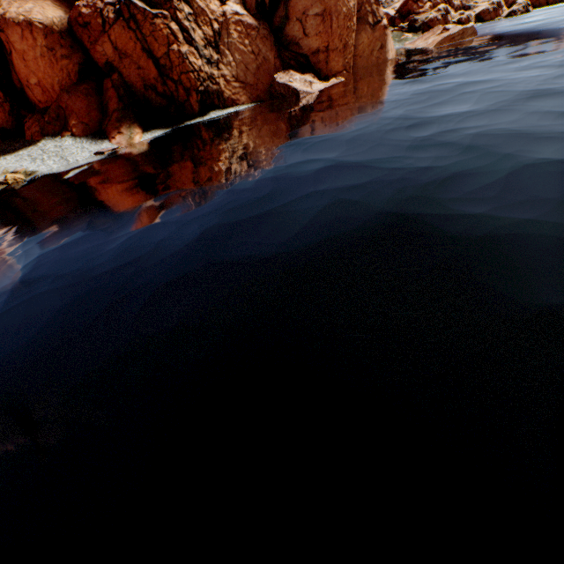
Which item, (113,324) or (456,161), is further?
(456,161)

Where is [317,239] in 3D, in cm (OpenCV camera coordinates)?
(150, -180, 1188)

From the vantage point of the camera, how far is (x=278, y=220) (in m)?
13.8

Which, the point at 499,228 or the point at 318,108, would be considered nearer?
the point at 499,228

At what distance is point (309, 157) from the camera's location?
19.5m

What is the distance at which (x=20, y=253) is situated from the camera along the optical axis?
16609 millimetres

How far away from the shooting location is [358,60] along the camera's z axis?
46.1 meters

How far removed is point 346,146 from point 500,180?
33.1ft

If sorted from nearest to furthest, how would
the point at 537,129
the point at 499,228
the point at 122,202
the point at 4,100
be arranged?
the point at 499,228, the point at 537,129, the point at 122,202, the point at 4,100

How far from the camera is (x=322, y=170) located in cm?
1733

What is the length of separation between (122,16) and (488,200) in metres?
45.9

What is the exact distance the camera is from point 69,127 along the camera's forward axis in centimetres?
3744

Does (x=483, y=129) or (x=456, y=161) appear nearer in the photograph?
(x=456, y=161)

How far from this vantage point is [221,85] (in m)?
39.2

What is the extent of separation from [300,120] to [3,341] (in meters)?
27.9

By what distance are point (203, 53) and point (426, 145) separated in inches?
1387

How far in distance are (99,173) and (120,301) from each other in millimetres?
22818

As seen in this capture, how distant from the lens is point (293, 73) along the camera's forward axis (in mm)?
39219

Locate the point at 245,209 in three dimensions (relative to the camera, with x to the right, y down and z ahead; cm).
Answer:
(-199, -396, 1537)

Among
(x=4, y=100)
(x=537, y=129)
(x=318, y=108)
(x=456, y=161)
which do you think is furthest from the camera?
(x=4, y=100)

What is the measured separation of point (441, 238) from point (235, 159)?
17.2 m

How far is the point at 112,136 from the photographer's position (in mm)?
36062

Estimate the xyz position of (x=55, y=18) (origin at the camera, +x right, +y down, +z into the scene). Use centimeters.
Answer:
(-2837, -3288, 3525)
